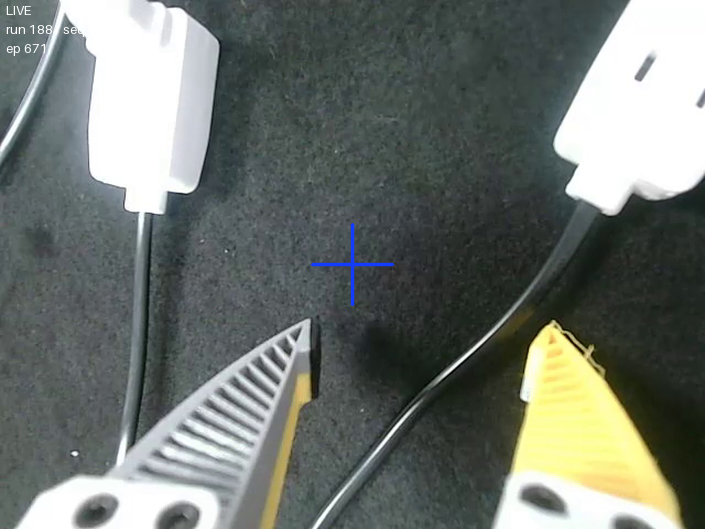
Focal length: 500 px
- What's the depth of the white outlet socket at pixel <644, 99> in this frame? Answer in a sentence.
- It's about 9.8 centimetres away.
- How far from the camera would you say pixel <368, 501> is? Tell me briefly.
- Looks like 13.6 centimetres.
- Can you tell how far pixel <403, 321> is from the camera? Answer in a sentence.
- It's about 13.3 centimetres away.
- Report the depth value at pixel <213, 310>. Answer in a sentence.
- The depth is 15.3 centimetres.
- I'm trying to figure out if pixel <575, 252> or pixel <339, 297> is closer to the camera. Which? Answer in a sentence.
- Pretty sure it's pixel <575, 252>.
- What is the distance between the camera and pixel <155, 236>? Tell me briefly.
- Maybe 16.1 centimetres.
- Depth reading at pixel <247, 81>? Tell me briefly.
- Depth: 15.0 centimetres.
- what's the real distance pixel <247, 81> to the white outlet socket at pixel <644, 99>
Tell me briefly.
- roughly 10.4 centimetres
